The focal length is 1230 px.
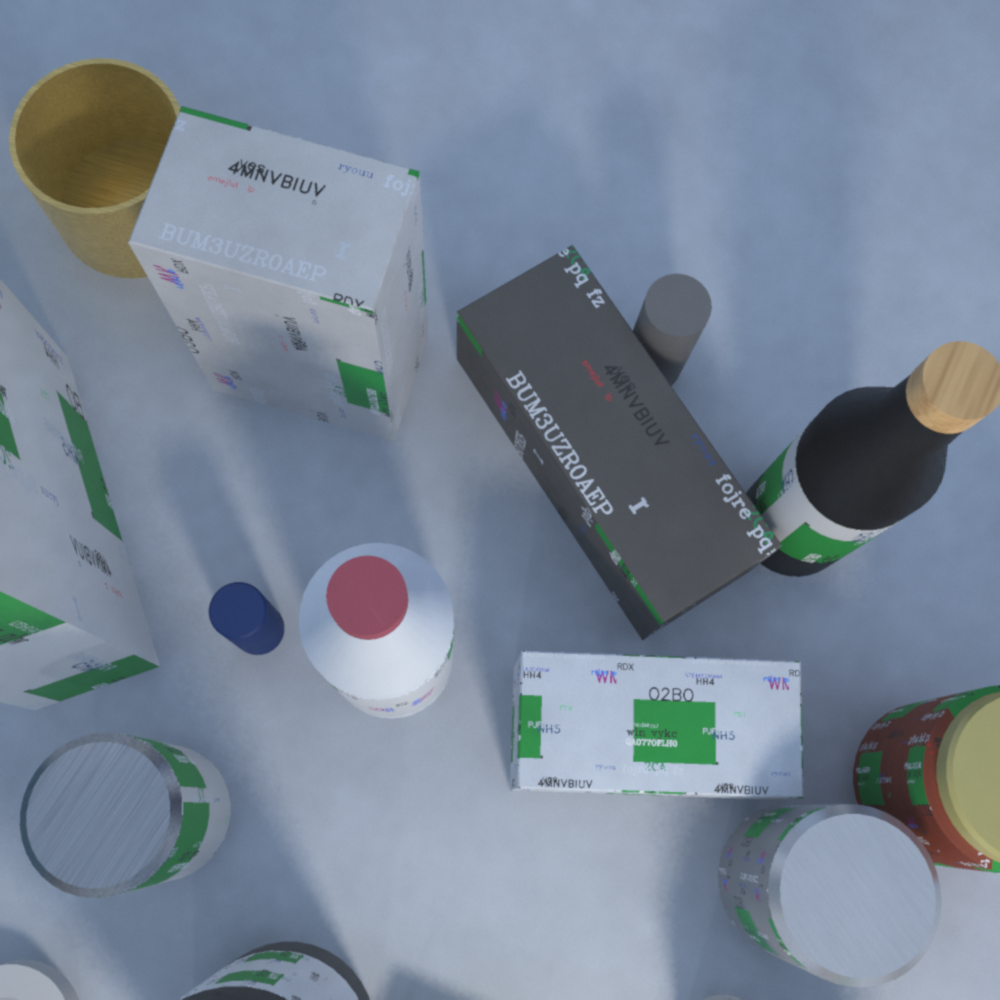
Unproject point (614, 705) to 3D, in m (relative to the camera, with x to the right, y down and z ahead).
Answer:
(0.052, 0.094, 0.565)

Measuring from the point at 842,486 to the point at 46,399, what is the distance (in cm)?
36.9

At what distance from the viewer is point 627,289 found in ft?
2.29

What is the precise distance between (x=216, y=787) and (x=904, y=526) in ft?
1.26

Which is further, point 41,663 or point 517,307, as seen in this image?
point 517,307

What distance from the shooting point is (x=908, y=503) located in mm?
521

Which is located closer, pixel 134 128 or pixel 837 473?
pixel 837 473

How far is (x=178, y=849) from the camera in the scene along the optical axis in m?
0.52

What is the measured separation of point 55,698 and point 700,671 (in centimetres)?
32.1

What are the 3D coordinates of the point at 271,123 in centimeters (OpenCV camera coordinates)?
(-13.3, -21.9, 71.6)

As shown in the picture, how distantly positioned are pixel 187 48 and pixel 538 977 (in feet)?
1.82

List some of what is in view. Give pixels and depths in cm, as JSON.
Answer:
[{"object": "box", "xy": [610, 442], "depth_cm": 60.4}]

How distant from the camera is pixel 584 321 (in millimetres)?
619

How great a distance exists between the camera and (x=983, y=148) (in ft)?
2.39

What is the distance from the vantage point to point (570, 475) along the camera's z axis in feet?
1.97

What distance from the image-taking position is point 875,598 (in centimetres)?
66.1

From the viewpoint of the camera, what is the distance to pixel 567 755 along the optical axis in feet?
1.83

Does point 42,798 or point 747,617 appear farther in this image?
point 747,617
